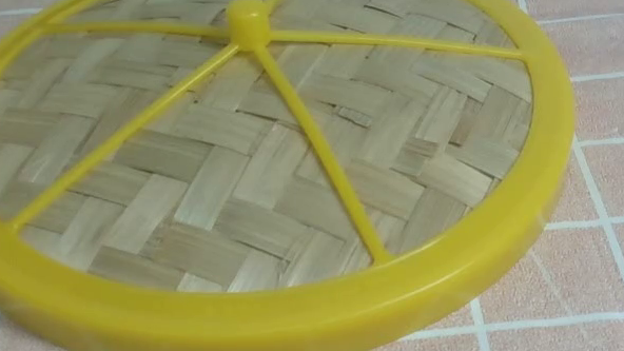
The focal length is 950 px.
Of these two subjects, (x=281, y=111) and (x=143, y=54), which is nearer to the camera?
(x=281, y=111)

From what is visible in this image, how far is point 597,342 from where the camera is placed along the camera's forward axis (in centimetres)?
26.6

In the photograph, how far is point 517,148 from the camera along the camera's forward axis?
11.94 inches

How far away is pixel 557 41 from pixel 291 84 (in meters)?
0.127

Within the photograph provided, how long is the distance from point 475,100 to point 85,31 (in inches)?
5.97

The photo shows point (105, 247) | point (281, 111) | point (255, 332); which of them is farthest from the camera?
point (281, 111)

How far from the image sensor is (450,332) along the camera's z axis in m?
0.274

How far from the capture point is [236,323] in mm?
263

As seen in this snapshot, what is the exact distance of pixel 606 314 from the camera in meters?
0.274

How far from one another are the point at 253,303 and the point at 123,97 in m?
0.097

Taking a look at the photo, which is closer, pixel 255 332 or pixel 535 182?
pixel 255 332

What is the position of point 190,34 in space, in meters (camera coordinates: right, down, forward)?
(-0.043, -0.050, 0.342)

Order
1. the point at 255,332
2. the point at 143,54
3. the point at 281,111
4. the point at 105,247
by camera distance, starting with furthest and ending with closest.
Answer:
the point at 143,54
the point at 281,111
the point at 105,247
the point at 255,332

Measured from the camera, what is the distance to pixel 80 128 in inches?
12.59

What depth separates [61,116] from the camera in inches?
12.89

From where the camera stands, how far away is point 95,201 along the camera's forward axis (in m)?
0.296

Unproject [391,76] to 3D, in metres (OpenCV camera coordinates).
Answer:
(0.027, -0.033, 0.321)

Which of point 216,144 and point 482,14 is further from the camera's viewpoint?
point 482,14

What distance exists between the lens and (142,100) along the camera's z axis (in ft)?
1.052

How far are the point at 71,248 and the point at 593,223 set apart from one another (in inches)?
6.38

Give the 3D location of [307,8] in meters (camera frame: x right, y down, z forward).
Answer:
(-0.002, -0.061, 0.352)

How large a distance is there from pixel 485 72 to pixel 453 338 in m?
0.103

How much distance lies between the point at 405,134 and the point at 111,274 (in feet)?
0.326
